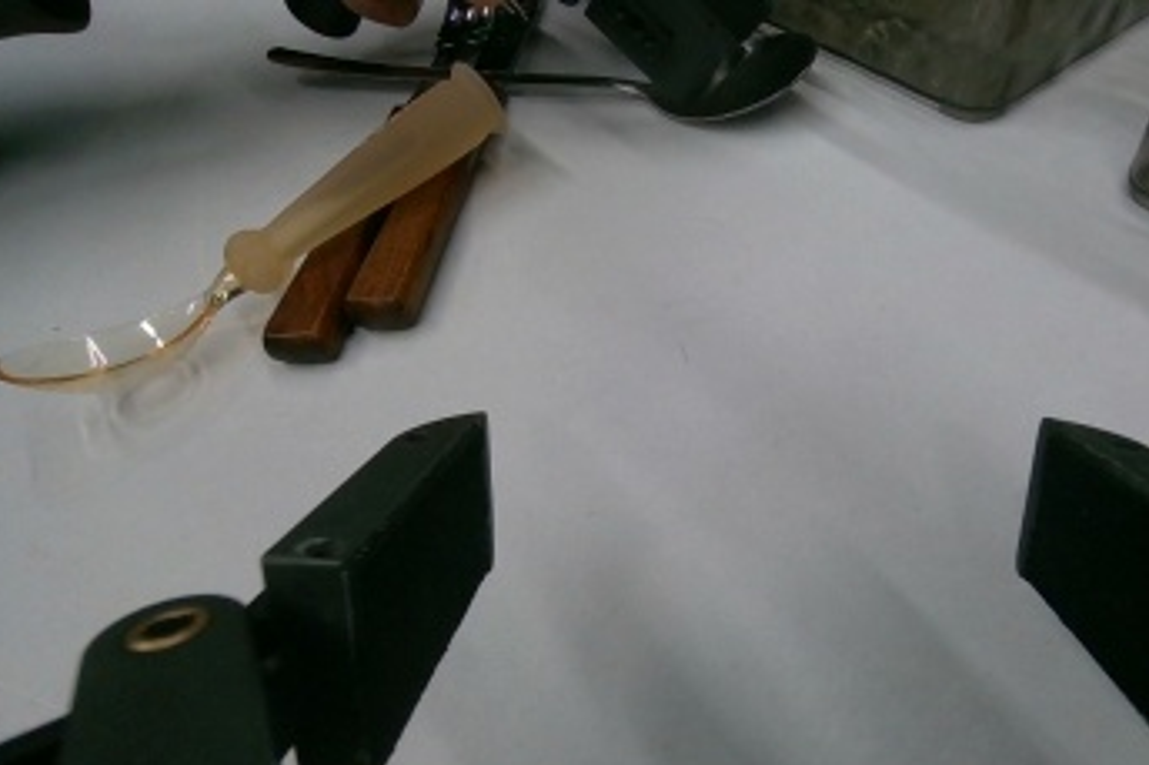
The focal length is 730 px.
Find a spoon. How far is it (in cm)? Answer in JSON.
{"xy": [442, 125], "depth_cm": 18.7}
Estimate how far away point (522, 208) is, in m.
0.200
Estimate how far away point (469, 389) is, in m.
0.162
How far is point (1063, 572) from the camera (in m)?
0.083
